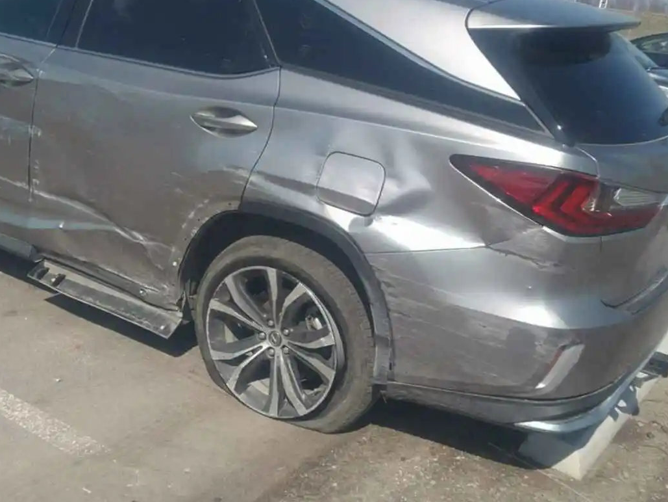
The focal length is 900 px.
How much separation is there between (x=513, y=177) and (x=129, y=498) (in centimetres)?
172

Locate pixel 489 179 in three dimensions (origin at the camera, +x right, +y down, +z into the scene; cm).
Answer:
(52, -24, 304)

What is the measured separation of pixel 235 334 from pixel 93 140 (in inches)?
41.1

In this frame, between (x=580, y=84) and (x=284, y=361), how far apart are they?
1.55 metres

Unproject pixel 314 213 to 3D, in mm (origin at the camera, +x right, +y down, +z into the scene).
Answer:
(-73, -139, 3307)

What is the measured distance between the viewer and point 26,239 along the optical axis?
13.7ft

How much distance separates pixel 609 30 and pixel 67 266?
2571 mm

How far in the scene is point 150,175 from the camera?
146 inches

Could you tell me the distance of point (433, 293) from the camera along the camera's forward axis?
10.4ft

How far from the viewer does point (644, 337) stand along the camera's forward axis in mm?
3445

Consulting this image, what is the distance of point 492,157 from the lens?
302 centimetres

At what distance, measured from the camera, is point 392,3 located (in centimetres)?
333

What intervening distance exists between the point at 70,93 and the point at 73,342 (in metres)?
1.15

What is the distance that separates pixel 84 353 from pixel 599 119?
2.44m

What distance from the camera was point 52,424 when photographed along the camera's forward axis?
3527 mm

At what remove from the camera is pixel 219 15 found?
3.69 metres

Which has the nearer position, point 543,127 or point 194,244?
point 543,127

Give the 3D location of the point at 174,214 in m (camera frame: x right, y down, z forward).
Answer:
(-0.66, -0.15, 3.68)

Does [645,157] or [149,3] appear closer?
[645,157]

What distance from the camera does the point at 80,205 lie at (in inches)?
156
